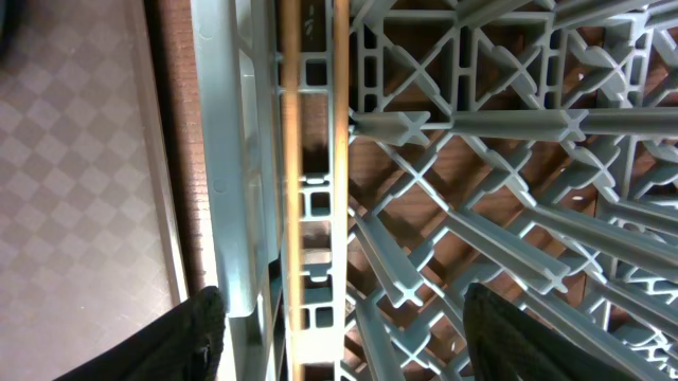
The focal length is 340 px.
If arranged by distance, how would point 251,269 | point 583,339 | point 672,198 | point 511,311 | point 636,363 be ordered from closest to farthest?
1. point 511,311
2. point 251,269
3. point 636,363
4. point 583,339
5. point 672,198

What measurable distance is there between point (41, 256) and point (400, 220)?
20.1 centimetres

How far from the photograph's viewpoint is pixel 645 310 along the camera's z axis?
0.188 meters

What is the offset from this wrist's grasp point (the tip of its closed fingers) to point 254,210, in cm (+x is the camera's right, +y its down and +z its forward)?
(-2.6, -2.8, 1.5)

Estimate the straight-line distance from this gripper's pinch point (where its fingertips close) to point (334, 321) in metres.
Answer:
0.109

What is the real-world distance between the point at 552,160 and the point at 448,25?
0.347ft

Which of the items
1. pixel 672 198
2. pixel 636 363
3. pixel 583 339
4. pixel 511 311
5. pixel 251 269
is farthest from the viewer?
pixel 672 198

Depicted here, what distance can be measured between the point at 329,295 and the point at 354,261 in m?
0.026

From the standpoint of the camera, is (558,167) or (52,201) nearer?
(52,201)

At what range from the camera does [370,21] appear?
166 millimetres

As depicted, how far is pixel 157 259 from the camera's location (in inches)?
7.59

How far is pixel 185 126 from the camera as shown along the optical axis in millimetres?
178

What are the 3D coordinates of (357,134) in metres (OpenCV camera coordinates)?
(0.010, -0.025, 0.162)

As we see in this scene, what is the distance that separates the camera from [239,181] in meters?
0.094

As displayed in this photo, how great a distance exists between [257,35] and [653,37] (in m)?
0.213

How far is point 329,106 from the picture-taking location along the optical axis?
17.1cm

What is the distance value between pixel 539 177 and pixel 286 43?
0.168 m

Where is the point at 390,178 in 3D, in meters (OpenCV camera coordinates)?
(0.031, -0.006, 0.198)

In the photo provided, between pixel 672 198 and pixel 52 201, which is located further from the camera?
pixel 672 198

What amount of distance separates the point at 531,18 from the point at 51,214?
0.890ft

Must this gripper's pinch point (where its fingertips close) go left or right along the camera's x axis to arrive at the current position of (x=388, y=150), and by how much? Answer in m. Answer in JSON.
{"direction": "right", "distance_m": 0.028}

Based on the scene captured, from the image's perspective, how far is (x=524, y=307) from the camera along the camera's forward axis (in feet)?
0.684

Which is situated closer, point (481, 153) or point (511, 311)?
point (511, 311)

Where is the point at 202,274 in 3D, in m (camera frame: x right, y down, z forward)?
(-0.076, 0.049, 0.196)

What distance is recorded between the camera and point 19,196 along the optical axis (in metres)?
0.178

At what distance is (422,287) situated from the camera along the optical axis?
0.216 metres

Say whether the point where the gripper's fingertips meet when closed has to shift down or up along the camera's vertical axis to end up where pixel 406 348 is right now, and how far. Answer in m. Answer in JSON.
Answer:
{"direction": "down", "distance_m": 0.057}
